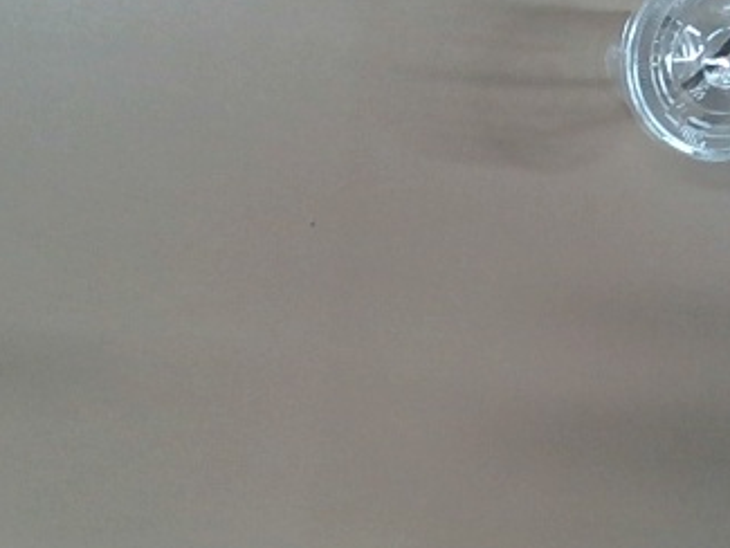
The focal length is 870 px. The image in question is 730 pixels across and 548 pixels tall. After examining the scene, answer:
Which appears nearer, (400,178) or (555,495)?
(400,178)

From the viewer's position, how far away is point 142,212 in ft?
1.934

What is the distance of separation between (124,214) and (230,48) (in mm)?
130

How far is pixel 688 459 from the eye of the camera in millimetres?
605

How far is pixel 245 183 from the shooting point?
0.581 m

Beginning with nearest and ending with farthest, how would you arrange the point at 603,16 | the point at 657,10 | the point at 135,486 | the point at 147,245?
1. the point at 657,10
2. the point at 603,16
3. the point at 147,245
4. the point at 135,486

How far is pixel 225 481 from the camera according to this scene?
630 millimetres

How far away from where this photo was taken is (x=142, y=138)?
57.8cm

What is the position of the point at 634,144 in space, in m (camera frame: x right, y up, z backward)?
(0.176, 0.084, -0.559)

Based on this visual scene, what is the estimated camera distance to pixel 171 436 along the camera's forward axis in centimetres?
62.5

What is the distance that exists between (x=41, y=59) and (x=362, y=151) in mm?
211

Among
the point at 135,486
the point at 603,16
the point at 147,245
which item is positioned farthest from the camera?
the point at 135,486

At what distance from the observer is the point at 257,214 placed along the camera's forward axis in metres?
0.585

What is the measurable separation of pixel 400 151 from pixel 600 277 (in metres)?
0.159

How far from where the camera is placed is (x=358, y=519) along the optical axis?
0.631m

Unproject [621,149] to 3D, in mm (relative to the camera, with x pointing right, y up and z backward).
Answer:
(168, 82, -560)

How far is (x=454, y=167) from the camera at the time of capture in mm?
570

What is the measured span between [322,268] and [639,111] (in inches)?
9.75

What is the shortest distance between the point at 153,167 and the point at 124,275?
0.251 ft

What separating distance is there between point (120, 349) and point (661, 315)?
0.373m

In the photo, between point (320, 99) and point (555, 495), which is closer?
point (320, 99)

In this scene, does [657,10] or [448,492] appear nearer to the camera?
[657,10]

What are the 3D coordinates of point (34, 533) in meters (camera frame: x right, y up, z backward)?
(-0.241, -0.190, -0.649)
